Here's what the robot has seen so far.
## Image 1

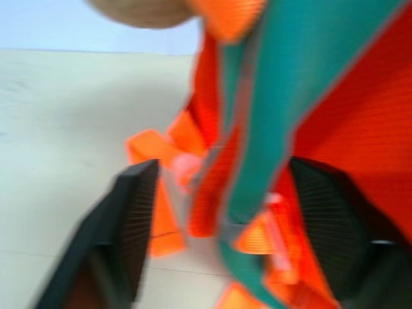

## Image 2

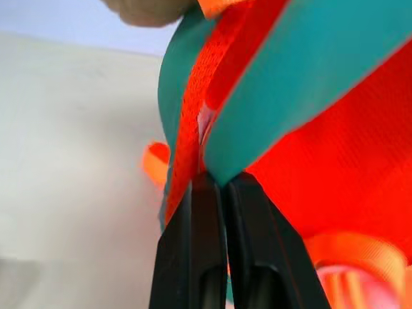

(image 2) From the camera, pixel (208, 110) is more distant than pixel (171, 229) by 2.9 cm.
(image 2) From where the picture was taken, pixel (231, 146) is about 8.1 cm away.
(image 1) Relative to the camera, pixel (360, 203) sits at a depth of 6.8 cm.
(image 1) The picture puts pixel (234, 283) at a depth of 18.7 cm.
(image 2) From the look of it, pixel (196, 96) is 9.0 cm from the camera.
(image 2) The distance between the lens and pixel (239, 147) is 8.0 cm.
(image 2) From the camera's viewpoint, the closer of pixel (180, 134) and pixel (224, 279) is pixel (224, 279).
